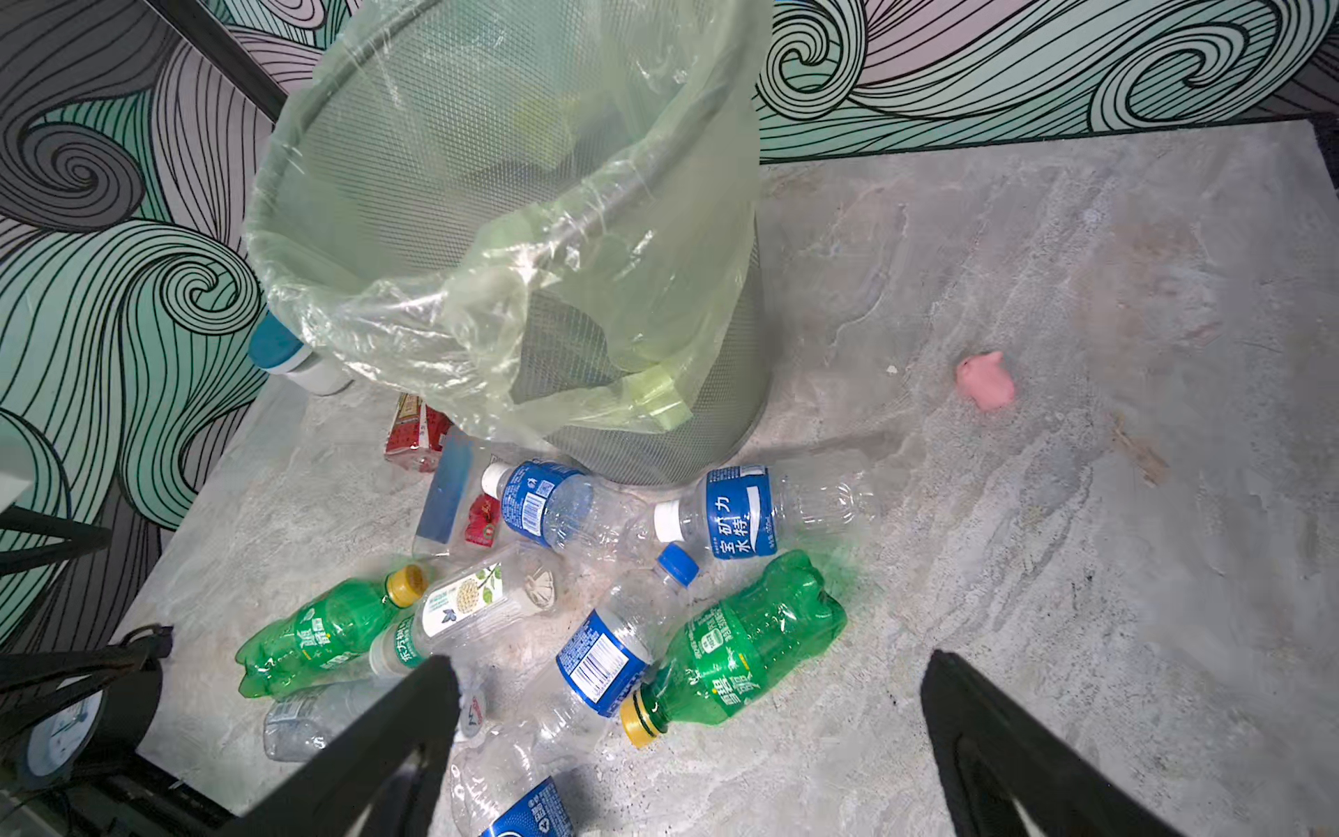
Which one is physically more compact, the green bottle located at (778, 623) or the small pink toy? The small pink toy
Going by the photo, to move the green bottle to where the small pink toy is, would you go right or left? Right
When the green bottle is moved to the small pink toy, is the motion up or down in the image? Up
